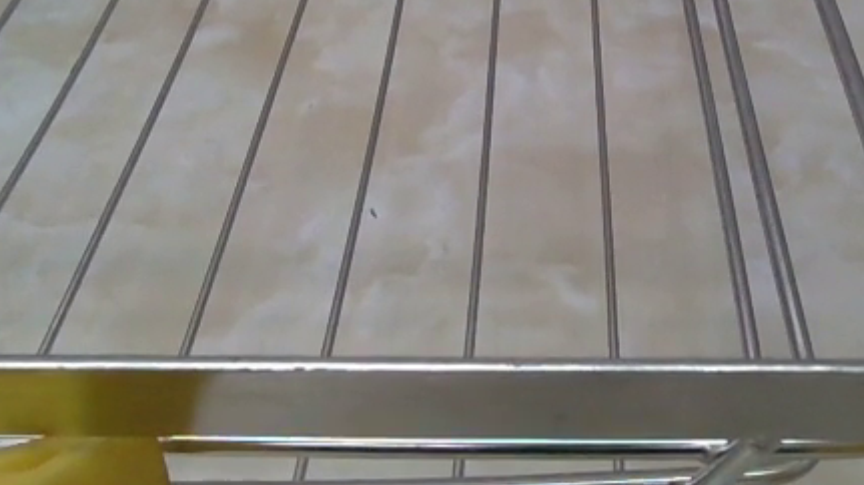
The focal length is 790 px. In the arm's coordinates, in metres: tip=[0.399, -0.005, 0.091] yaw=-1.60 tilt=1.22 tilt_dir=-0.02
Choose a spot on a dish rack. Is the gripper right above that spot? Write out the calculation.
Dish rack: pixel (696, 433)
Going straight down, the gripper lands at: (552, 460)
Gap right in the image ≈ 0.017 m
Gap up in the image ≈ 0.001 m
Image right, in the arm's axes = (cos(yaw), sin(yaw)) = (cos(-1.60), sin(-1.60)) = (-0.029, -1.000)
Image up, in the arm's axes = (-sin(yaw), cos(yaw)) = (1.000, -0.029)
Move = gap right · image right + gap up · image up = 0.017 · (-0.029, -1.000) + 0.001 · (1.000, -0.029) = (0.001, -0.017) m
Goal = tip + move = (0.399, -0.005) + (0.001, -0.017) = (0.400, -0.022) m
Length of the move = √(0.001² + (-0.017)²) = 0.017 m
Lined up (within 0.02 m)? 0.017 < 0.02, so yes
